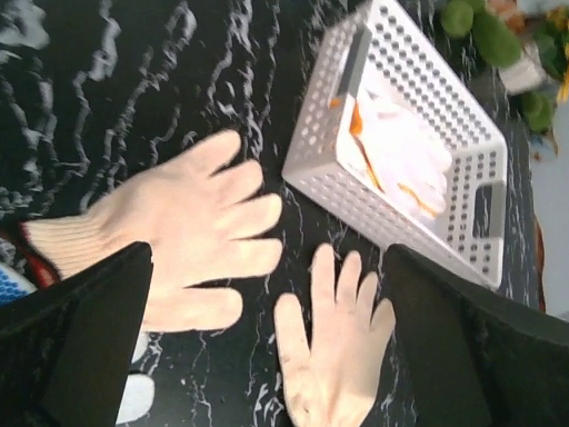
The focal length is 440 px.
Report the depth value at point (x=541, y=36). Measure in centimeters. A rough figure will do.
78

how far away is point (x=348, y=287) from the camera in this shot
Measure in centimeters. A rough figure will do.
45

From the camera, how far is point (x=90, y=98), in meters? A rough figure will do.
0.30

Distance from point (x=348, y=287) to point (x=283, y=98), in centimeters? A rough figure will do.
20

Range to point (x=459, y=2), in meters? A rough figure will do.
0.68

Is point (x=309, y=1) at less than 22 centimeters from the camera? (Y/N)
N

